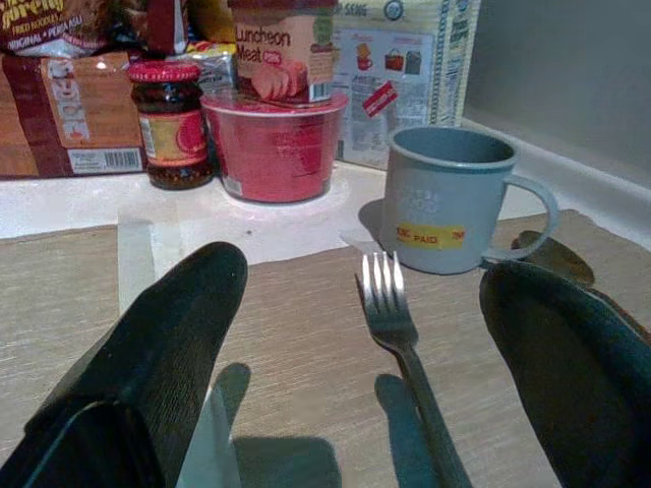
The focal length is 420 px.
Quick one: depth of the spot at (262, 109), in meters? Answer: It's 0.320 meters away.
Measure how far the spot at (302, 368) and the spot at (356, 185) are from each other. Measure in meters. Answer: Around 0.243 meters.
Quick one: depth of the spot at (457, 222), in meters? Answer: I'd estimate 0.252 meters.
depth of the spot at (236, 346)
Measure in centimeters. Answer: The spot at (236, 346) sits about 21.3 centimeters away.
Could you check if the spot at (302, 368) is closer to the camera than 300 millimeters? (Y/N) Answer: Y
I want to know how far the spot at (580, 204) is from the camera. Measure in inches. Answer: 14.4 inches or so.
